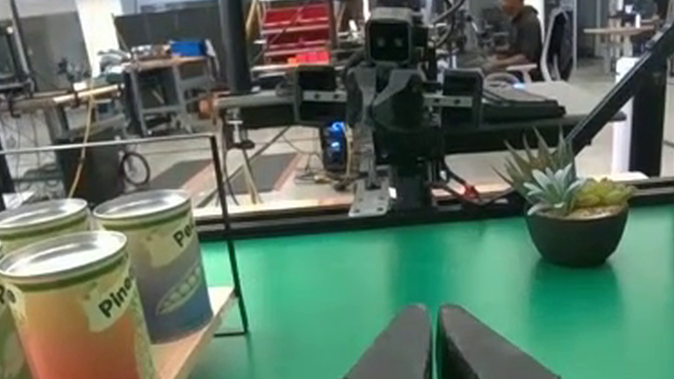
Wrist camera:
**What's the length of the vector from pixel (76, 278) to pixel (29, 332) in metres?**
0.038

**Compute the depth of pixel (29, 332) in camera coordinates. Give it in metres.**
0.317

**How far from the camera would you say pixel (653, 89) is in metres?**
0.751

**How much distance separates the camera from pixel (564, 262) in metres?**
0.566

